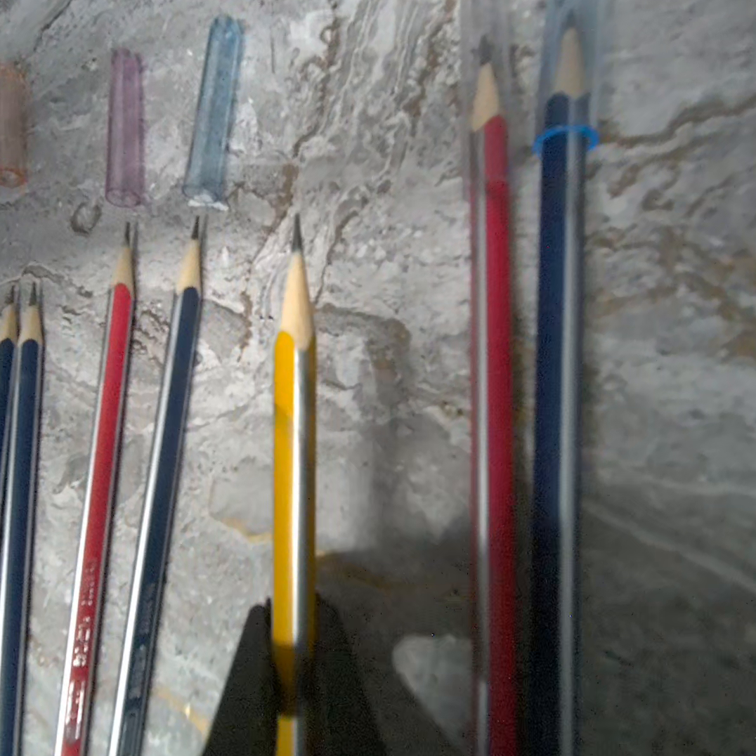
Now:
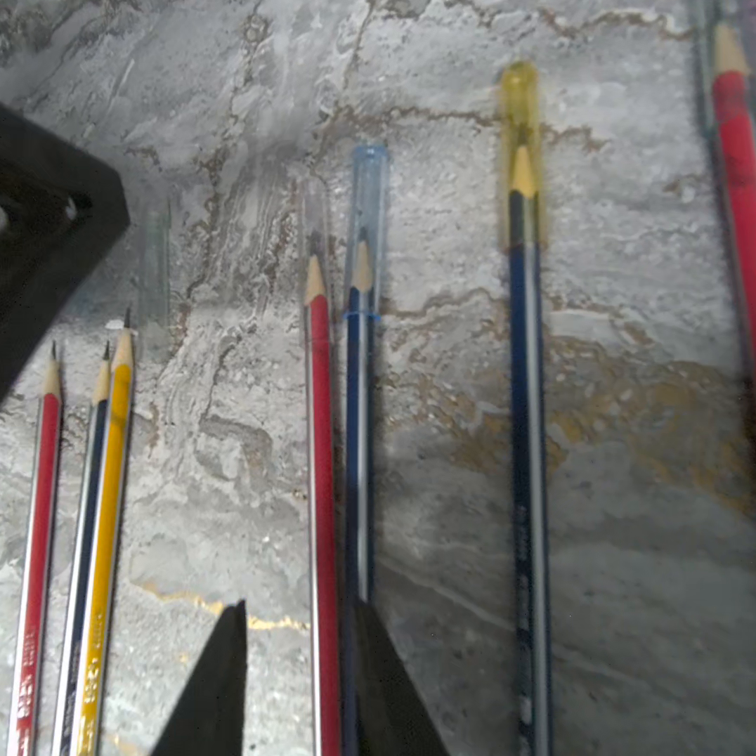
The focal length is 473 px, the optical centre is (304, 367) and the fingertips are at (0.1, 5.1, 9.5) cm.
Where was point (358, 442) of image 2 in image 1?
[563, 324]
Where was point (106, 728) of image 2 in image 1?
[174, 694]
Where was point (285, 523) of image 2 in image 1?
[428, 448]
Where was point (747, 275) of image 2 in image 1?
out of view
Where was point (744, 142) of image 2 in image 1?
out of view
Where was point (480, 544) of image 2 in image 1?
out of view
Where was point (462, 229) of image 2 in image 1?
out of view
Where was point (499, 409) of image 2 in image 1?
out of view
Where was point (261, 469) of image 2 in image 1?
[393, 374]
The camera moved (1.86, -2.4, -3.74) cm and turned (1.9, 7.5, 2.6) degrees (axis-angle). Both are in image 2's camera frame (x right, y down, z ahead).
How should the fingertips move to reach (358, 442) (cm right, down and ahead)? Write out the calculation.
Match in image 1: (563, 324)
Lens distortion: small
Corrected for the turn = (563, 324) rotated by (-1.9, -7.5, -2.6) degrees = (485, 332)
Shift in x = 485 - 358 = 127 px
Pixels from centre = 485 - 304 = 181 px
Depth = (focal length · move right - pixels from centre · move ahead) / shift = (473 · 1.86 - 181 · (-3.74)) / 127 = (879.78 - (-676.94)) / 127 = 1556.72 / 127 = 12.3 cm
Right of the camera ≈ 1.4 cm
Down from the camera ≈ 1.8 cm
Offset = (right, down, depth) - fingertips = (1.4, 1.8, 12.3) - (0.1, 5.1, 9.5) = (1.3, -3.3, 2.8) cm
Is that point where the fingertips would close? no
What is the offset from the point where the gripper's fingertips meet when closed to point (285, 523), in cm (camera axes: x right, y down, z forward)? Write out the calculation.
Match in image 1: (428, 448)
Lens distortion: small
Corrected for the turn = (428, 448) rotated by (-1.9, -7.5, -2.6) degrees = (368, 458)
Shift in x = 368 - 285 = 83 px
Pixels from centre = 368 - 304 = 64 px
Depth = (focal length · move right - pixels from centre · move ahead) / shift = (473 · 1.86 - 64 · (-3.74)) / 83 = (879.78 - (-239.36)) / 83 = 1119.14 / 83 = 13.5 cm
Right of the camera ≈ -0.5 cm
Down from the camera ≈ 4.2 cm
Offset = (right, down, depth) - fingertips = (-0.5, 4.2, 13.5) - (0.1, 5.1, 9.5) = (-0.6, -0.9, 4.0) cm
Is that point where the fingertips would close? no
